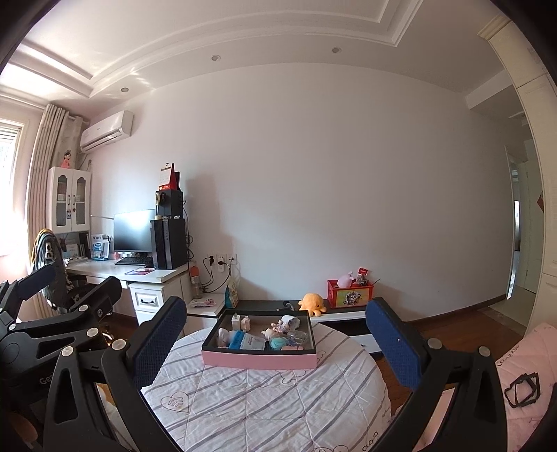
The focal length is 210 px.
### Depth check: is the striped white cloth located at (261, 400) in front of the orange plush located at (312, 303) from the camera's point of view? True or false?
true

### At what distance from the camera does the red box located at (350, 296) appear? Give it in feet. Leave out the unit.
5

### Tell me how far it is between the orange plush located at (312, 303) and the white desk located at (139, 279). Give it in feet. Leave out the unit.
4

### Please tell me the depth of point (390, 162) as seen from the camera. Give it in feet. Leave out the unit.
5

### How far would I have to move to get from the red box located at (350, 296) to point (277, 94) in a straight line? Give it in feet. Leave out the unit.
6

